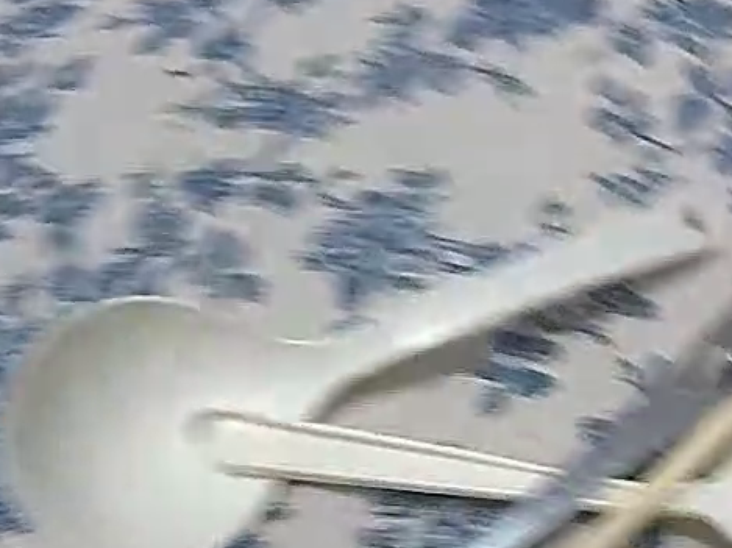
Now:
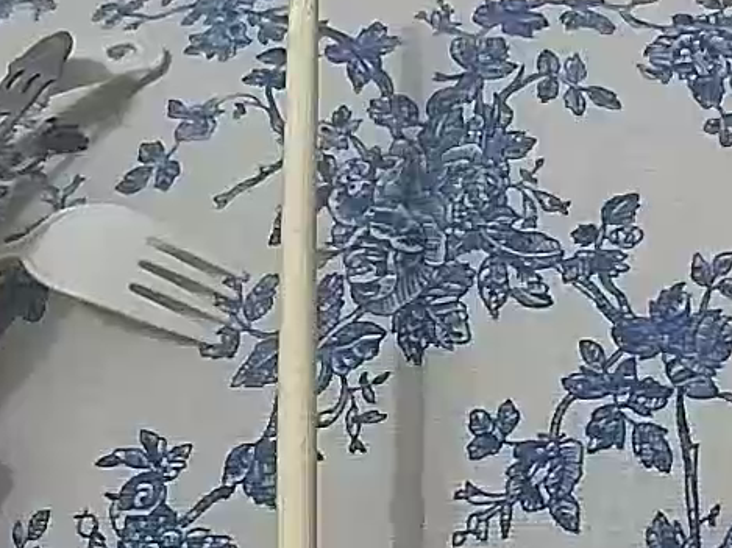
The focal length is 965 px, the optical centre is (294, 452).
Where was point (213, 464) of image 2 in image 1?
out of view
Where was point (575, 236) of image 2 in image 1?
out of view
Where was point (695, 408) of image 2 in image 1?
out of view
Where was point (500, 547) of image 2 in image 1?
out of view
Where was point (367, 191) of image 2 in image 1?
out of view
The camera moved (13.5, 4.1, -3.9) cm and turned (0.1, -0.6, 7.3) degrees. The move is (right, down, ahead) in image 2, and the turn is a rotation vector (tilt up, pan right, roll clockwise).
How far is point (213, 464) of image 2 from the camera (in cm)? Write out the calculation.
Same point in image 1: out of view, so can't triangulate
Estimated depth ~ 18.6 cm
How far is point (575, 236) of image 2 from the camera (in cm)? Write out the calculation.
Same point in image 1: out of view, so can't triangulate
Estimated depth ~ 19.1 cm
